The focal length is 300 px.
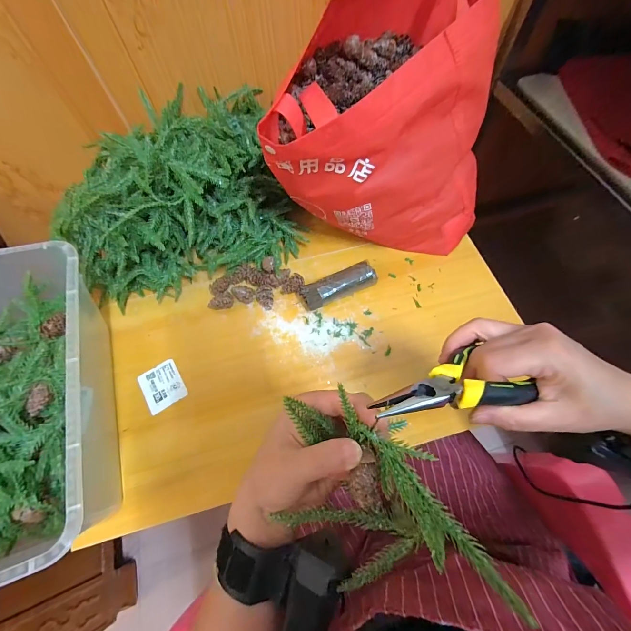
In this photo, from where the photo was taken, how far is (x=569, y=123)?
54.1 centimetres

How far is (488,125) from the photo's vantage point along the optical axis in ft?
2.238

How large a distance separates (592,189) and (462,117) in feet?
0.979

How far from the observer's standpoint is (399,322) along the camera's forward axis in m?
0.431

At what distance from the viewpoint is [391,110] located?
0.304m

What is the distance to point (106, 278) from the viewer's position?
0.421 m

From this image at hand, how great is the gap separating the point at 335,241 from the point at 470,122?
23.4cm

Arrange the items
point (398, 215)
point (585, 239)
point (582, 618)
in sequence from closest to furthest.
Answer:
point (582, 618) < point (398, 215) < point (585, 239)

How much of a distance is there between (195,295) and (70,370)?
0.210 m

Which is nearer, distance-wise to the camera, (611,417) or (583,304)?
(611,417)

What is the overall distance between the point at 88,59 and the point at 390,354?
61.2 centimetres

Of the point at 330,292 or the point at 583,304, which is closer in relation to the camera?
the point at 330,292

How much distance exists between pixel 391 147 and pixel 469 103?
13.5 cm

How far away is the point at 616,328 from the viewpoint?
54.0cm

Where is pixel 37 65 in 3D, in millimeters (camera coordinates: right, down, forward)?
(-402, -362, 441)

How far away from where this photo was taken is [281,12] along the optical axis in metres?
0.465

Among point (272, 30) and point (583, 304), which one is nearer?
point (272, 30)

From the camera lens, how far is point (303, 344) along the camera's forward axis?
41.6cm

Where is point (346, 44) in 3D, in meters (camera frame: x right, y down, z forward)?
(0.045, -0.395, 0.444)

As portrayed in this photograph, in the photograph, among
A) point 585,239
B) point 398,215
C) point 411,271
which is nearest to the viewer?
point 398,215

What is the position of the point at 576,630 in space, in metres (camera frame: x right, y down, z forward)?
(0.150, 0.182, 0.176)

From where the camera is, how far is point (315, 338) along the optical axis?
418mm

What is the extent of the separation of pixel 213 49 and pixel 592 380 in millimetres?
644
